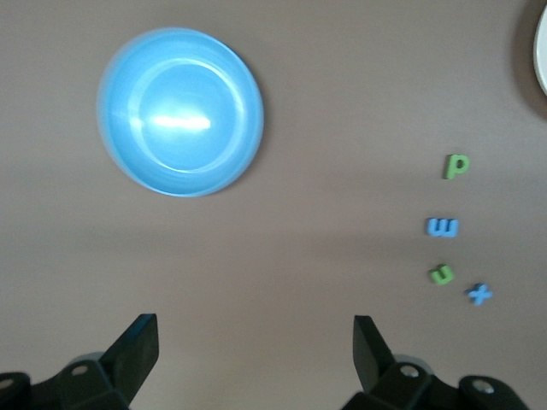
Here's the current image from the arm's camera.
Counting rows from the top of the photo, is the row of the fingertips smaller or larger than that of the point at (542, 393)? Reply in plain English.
The row number is smaller for the fingertips.
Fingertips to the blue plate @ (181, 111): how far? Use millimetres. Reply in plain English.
The gap is 335 mm.
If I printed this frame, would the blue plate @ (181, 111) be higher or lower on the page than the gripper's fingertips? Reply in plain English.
The blue plate @ (181, 111) is higher in the frame.
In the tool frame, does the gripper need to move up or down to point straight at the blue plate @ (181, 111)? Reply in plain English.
The gripper should go up.
